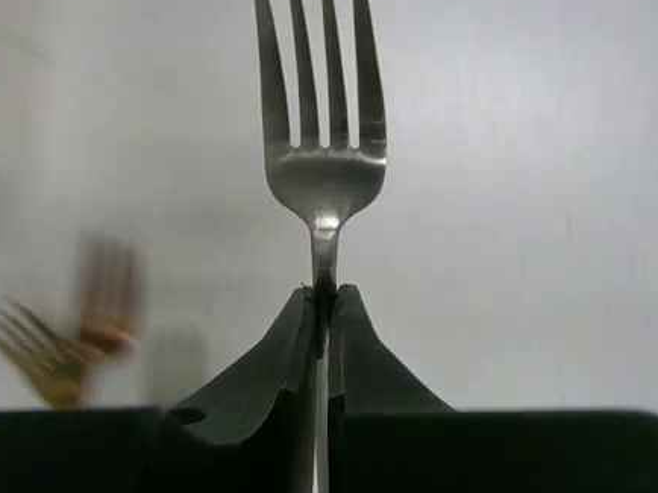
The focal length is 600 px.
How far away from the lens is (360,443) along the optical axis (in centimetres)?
3.3

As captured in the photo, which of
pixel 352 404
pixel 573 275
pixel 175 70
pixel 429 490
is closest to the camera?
pixel 429 490

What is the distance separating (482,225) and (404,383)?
17.7 centimetres

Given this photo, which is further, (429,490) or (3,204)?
(3,204)

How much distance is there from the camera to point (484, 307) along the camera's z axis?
259 mm

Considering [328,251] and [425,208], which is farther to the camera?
[425,208]

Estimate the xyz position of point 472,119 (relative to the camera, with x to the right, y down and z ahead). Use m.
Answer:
(0.060, -0.053, 0.246)

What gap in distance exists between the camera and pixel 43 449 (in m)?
0.03

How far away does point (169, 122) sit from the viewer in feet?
0.79

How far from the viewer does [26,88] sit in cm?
23.6

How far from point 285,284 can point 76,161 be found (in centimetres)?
9.8

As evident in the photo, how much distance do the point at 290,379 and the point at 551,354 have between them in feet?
0.67

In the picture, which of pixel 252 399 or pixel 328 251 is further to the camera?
pixel 328 251

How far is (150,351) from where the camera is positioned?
25.3 cm

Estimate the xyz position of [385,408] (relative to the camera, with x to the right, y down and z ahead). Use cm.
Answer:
(0.7, 2.0, 7.6)

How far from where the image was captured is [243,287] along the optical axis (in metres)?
0.25

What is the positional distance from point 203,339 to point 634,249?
19.0 centimetres

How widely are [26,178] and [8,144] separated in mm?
15

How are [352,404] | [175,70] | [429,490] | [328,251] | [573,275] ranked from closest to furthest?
[429,490], [352,404], [328,251], [175,70], [573,275]

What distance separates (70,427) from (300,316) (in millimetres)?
86

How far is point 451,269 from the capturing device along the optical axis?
256 millimetres

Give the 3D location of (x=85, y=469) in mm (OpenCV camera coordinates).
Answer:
(-13, 12, 33)

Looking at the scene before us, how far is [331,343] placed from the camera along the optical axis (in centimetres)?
10.7
